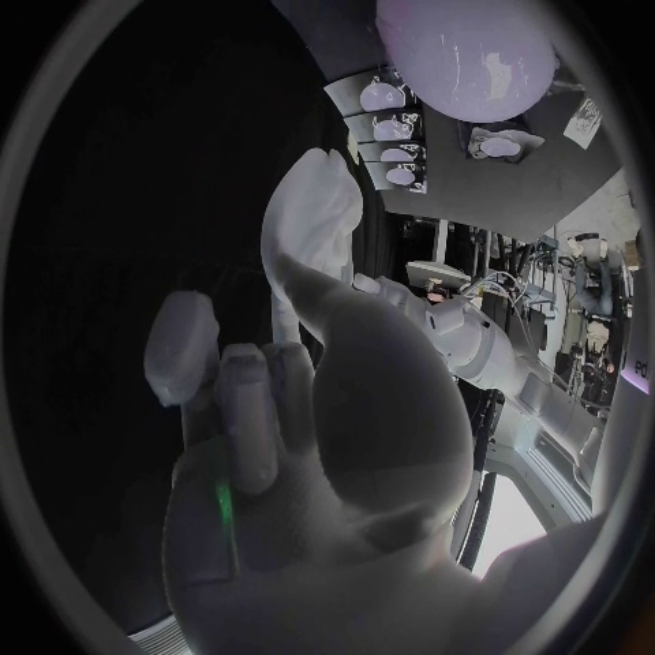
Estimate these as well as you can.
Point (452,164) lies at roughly 30.6 cm from the camera.
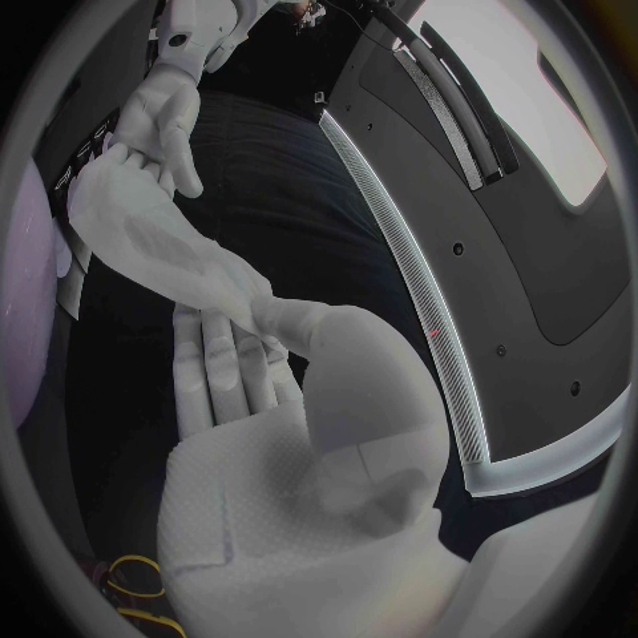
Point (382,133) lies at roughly 156.8 cm from the camera.
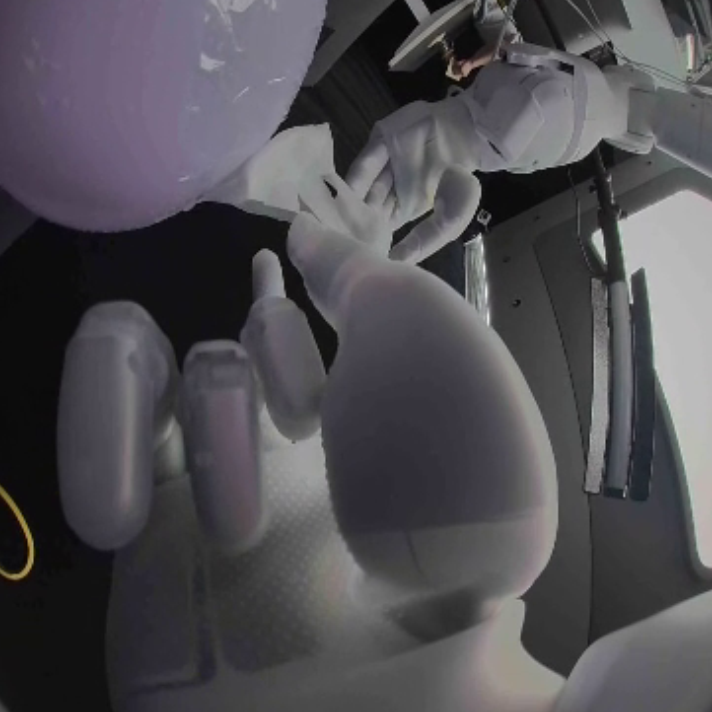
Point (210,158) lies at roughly 7.4 cm from the camera.
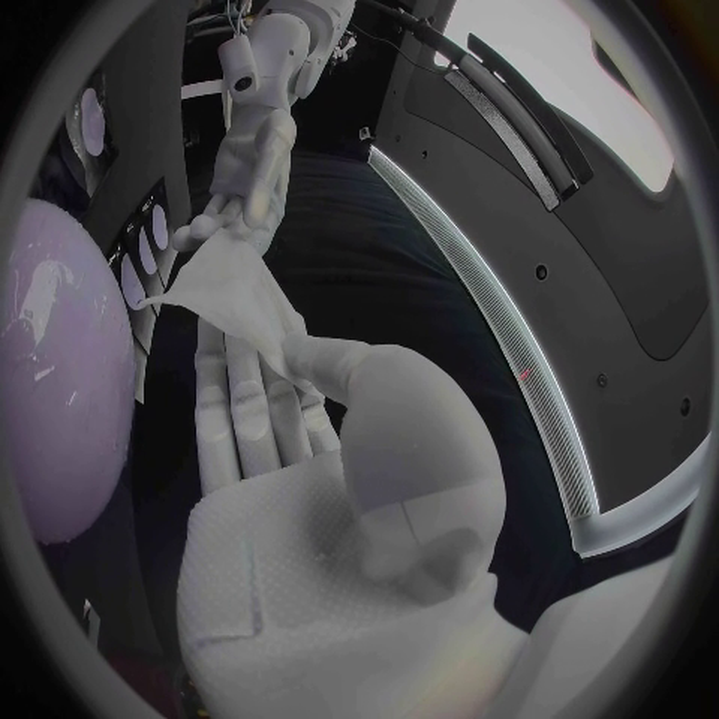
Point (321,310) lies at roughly 83.4 cm from the camera.
